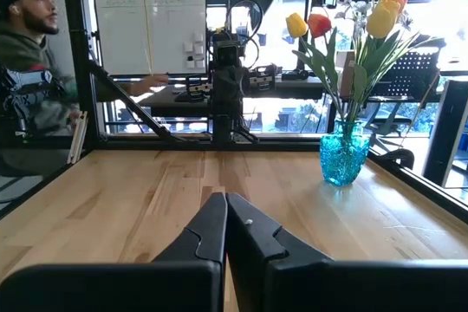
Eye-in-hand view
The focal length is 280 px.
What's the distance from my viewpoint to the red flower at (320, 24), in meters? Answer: 0.485 m
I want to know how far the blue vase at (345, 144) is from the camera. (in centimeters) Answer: 52.7 cm
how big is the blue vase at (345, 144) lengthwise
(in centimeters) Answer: 12.5 cm
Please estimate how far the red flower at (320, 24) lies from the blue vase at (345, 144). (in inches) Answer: 8.6 in
